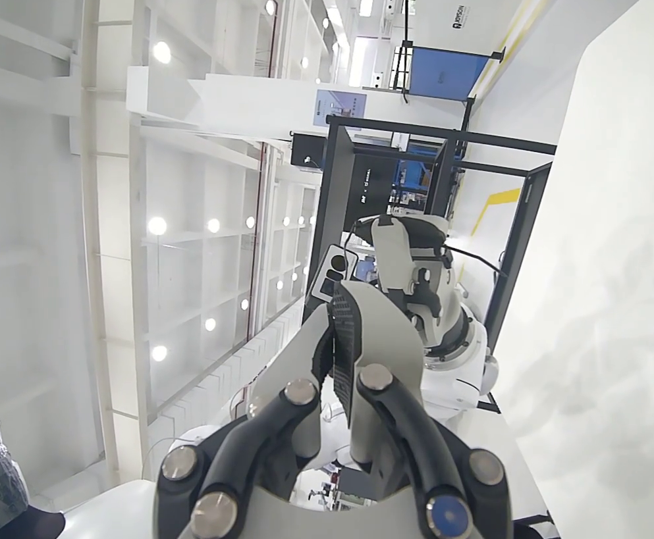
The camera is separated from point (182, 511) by 6.2 cm.
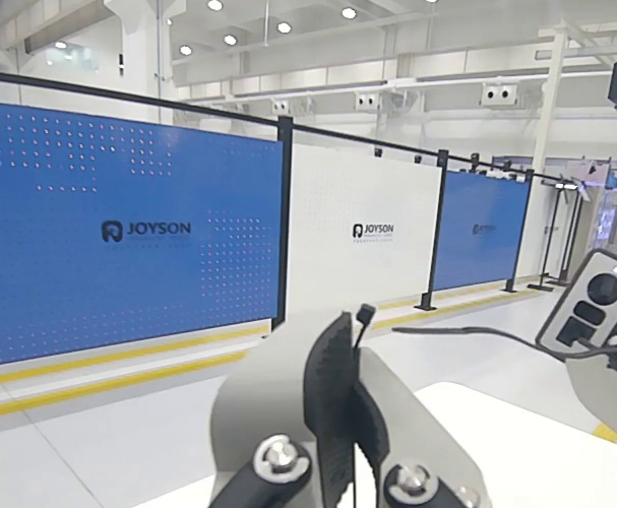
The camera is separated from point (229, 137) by 229.5 cm.
